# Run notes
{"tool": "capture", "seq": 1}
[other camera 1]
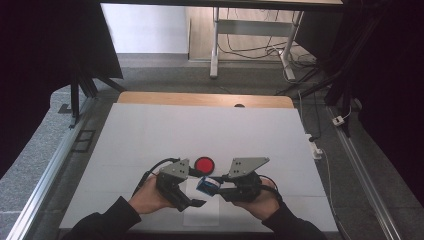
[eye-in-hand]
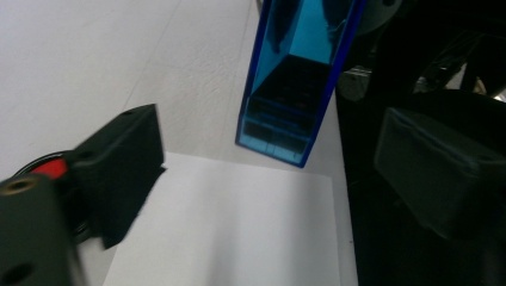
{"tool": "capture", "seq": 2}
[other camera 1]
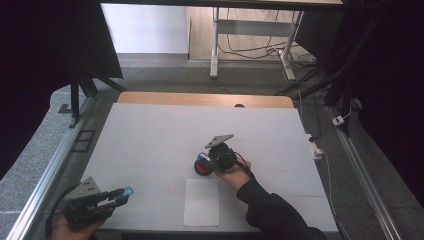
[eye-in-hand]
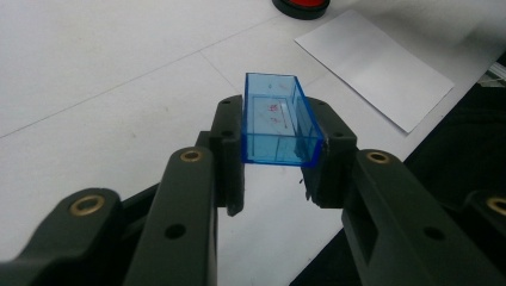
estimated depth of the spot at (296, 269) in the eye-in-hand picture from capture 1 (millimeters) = 172
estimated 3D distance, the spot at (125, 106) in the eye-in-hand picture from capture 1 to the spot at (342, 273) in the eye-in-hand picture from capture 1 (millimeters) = 221
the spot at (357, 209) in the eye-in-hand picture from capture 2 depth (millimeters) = 84
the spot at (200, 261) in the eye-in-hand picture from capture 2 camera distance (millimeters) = 48
